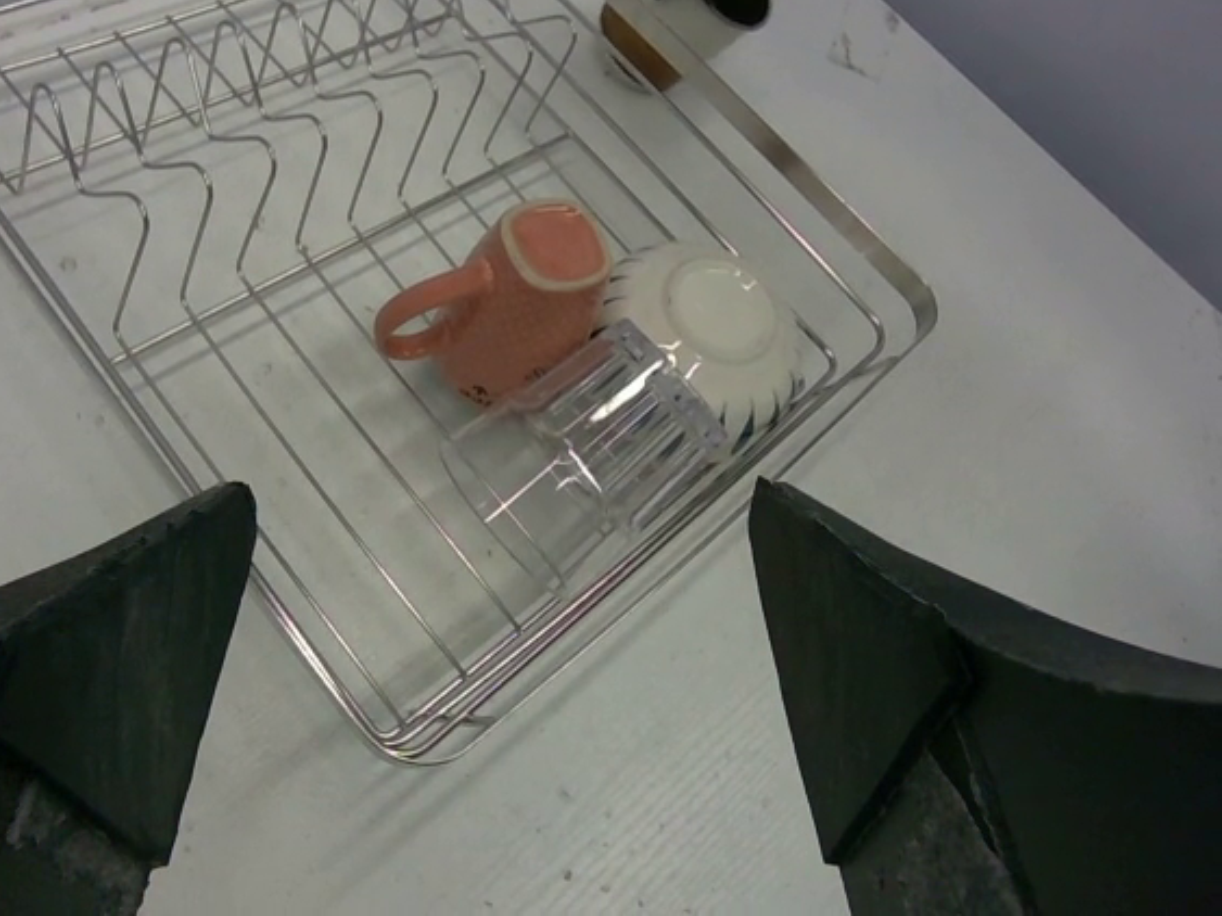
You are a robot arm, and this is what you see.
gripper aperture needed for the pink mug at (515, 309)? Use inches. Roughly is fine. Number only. 2
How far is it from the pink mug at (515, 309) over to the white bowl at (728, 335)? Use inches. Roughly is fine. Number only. 4
